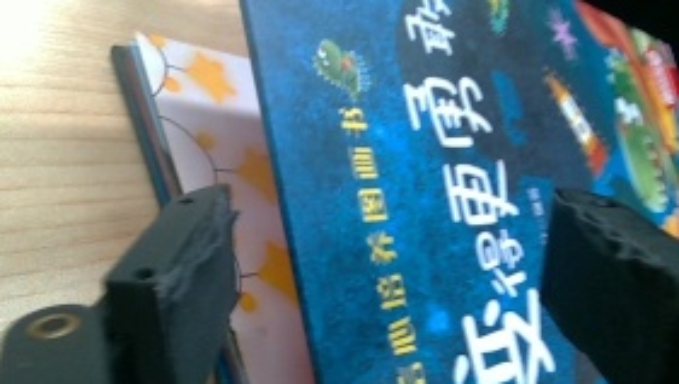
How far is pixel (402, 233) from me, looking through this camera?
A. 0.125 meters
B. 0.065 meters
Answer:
A
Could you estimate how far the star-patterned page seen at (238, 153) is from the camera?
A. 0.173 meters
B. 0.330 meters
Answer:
A
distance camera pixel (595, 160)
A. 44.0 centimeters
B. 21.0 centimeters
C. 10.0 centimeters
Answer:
B
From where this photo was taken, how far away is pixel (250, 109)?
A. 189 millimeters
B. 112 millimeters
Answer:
A
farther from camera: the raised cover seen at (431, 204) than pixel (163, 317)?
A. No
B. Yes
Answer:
B
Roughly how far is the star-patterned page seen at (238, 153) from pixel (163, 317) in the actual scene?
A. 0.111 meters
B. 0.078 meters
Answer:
A
